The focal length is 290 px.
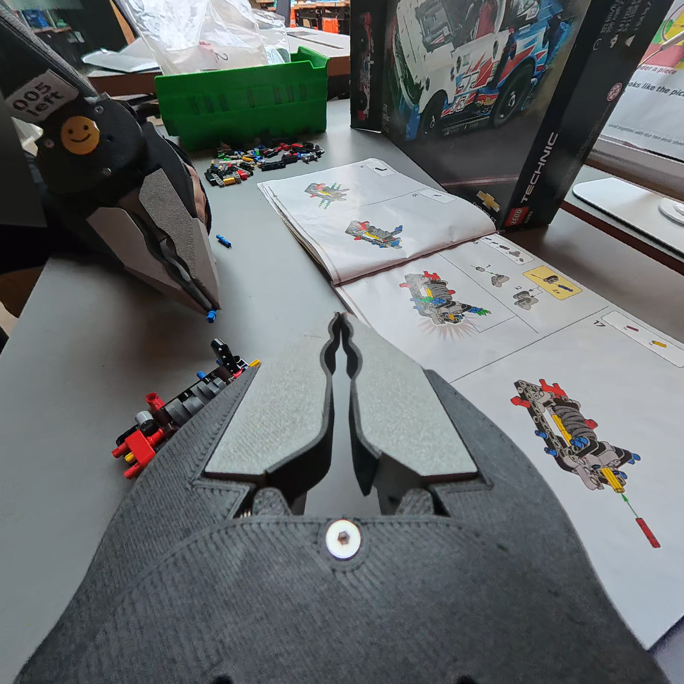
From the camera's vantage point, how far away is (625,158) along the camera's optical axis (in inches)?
10.18

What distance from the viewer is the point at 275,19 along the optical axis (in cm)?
58.6

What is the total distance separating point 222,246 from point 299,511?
0.284m

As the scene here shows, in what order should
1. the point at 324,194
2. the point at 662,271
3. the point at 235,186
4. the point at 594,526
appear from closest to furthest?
the point at 594,526
the point at 662,271
the point at 324,194
the point at 235,186

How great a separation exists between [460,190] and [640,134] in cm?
15.7

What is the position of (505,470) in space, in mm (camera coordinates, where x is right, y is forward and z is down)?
(37, 65, 29)

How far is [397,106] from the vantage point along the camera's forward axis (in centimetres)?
46.7

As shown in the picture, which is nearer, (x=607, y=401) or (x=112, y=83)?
(x=607, y=401)

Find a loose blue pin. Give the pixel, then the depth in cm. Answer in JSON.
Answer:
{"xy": [224, 241], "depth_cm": 32.0}

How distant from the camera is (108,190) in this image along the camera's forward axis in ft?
0.658

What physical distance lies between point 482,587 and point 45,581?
0.207 m

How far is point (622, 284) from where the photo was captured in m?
0.256

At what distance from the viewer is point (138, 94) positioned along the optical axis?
0.631m

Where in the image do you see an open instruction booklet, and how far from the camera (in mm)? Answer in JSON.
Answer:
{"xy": [462, 296], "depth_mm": 248}

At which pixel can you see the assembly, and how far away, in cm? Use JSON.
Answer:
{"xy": [177, 407], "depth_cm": 16.3}

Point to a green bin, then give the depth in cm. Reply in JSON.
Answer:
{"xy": [240, 103], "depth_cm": 49.1}

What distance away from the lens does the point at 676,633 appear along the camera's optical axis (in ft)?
0.392

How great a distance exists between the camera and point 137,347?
0.233 meters

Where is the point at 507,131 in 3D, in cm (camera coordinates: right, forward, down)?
(15.8, 27.5, -20.2)

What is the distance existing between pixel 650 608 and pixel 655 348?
0.544 ft

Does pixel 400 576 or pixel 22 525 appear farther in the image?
pixel 22 525
